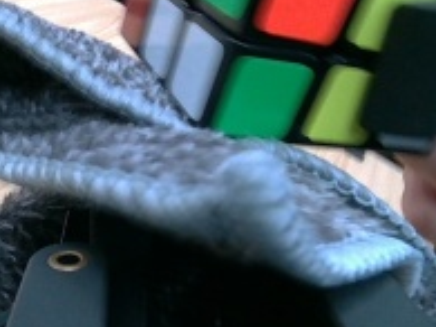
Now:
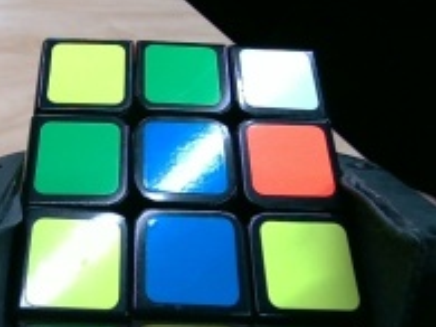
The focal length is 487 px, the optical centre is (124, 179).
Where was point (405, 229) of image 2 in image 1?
on the gripper
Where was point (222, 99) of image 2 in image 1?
out of view
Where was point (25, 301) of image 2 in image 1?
moved
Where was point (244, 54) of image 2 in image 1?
out of view
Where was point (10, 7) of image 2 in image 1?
out of view
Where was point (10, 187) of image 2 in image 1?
on the gripper
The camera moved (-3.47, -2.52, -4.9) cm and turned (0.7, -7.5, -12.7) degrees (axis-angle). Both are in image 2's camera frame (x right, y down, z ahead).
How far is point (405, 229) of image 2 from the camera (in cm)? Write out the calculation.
In image 1: it moves with the camera, so can't triangulate
Estimated depth: about 6.9 cm
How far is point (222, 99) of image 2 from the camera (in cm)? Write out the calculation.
In image 1: out of view, so can't triangulate
Estimated depth: about 9.5 cm
